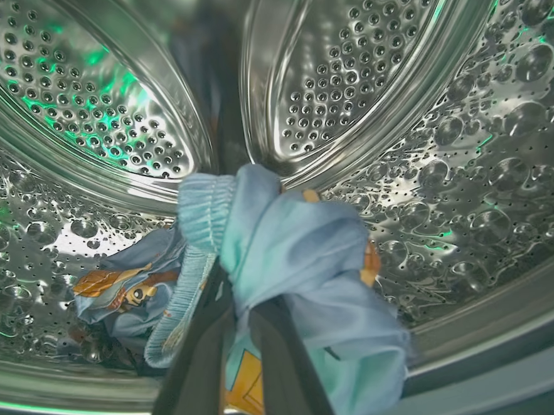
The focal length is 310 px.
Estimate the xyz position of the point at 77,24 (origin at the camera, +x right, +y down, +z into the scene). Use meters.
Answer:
(-0.179, -0.166, 0.260)

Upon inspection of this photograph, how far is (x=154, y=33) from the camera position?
275 millimetres

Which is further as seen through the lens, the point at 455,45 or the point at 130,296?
the point at 455,45

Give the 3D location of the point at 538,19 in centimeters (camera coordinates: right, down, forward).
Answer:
(18.1, -13.1, 23.5)

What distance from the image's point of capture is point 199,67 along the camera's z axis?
0.300 m

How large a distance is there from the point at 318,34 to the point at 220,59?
9.7 centimetres

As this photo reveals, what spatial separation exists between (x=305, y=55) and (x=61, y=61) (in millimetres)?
239

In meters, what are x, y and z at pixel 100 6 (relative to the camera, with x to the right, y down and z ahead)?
(-0.153, -0.176, 0.254)

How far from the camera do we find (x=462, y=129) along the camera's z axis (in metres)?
0.280

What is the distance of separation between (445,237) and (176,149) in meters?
0.278

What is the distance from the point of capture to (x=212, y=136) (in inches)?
13.55

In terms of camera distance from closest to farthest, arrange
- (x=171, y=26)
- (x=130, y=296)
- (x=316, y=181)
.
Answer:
(x=130, y=296) < (x=171, y=26) < (x=316, y=181)

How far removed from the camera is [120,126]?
32.2cm

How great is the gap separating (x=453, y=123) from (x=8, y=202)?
1.320ft

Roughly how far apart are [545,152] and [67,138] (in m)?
0.418

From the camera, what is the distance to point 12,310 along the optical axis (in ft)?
0.674

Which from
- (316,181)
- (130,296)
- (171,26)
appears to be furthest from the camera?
(316,181)

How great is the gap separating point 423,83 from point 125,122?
30.6 cm

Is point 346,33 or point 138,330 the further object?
point 346,33

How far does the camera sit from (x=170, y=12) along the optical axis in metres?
0.266

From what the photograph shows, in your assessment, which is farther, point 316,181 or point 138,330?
point 316,181

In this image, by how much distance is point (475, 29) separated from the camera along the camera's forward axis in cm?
28.1

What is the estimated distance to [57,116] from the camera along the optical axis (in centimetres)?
30.0
